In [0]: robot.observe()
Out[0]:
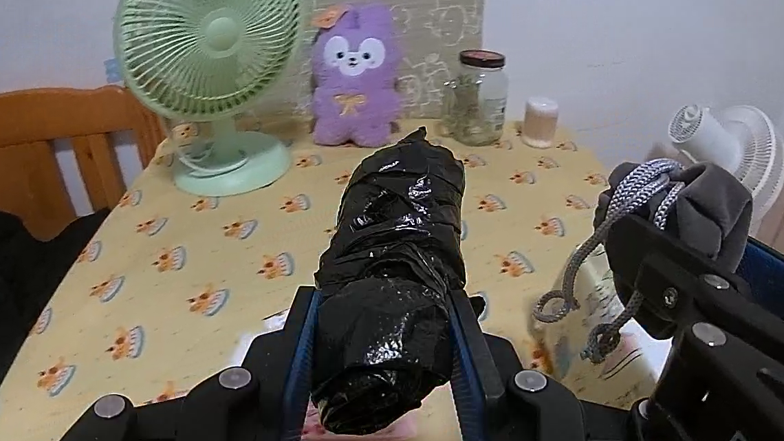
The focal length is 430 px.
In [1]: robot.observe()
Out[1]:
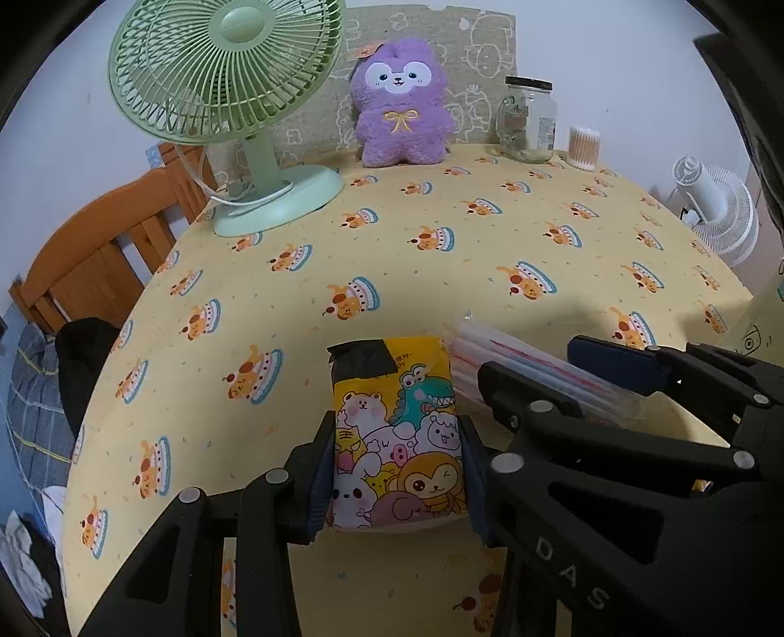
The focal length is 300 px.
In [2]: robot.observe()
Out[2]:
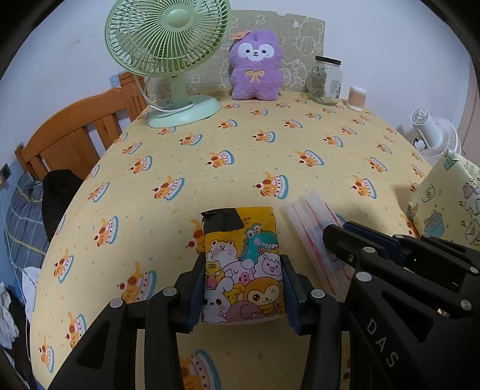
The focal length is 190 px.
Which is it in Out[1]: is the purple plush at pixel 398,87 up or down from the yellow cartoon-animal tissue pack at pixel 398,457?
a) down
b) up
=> b
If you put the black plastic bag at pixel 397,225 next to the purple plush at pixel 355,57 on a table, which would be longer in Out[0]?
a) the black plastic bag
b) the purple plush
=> b
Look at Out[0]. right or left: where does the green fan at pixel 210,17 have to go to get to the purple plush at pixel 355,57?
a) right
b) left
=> a
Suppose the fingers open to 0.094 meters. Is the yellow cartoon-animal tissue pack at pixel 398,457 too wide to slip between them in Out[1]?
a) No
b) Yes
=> a
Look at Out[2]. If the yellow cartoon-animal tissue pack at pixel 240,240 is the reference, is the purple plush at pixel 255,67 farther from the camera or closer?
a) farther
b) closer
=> a
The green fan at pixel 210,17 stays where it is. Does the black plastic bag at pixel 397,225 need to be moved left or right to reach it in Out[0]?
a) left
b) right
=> a
